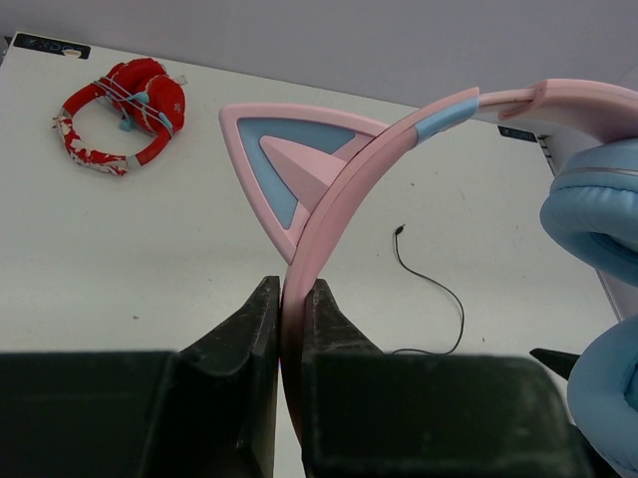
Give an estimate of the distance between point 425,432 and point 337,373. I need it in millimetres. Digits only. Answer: 8
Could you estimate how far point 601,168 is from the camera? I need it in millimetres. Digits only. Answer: 135
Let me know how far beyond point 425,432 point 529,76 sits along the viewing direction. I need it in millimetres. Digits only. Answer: 785
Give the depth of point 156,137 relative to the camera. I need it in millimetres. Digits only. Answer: 576
